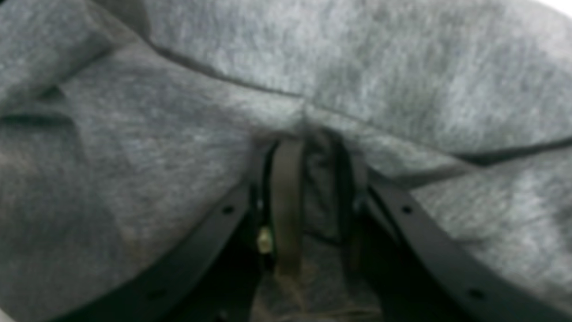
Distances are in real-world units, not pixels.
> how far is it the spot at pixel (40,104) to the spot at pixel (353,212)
Approximately 13 centimetres
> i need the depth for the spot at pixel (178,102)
Approximately 12 centimetres
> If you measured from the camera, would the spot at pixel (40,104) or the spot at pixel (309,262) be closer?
The spot at pixel (309,262)
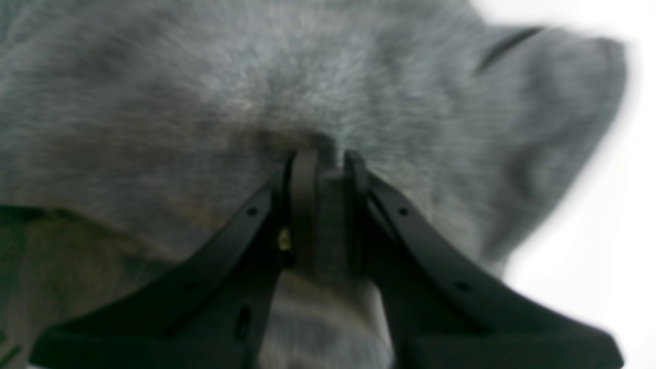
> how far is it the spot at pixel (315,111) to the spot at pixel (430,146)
Approximately 5 centimetres
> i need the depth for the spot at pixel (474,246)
Approximately 12 centimetres
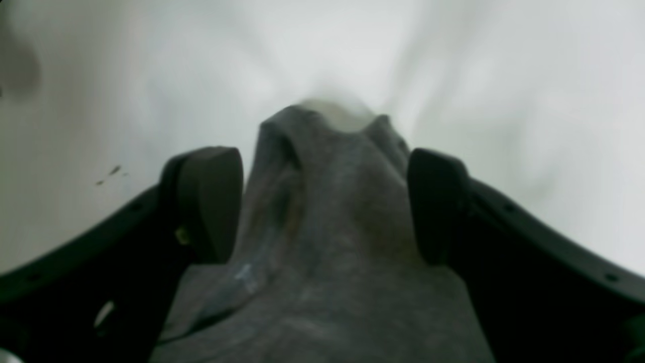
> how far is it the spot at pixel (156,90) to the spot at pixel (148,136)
Approximately 4 centimetres
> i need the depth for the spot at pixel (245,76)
Approximately 23 centimetres
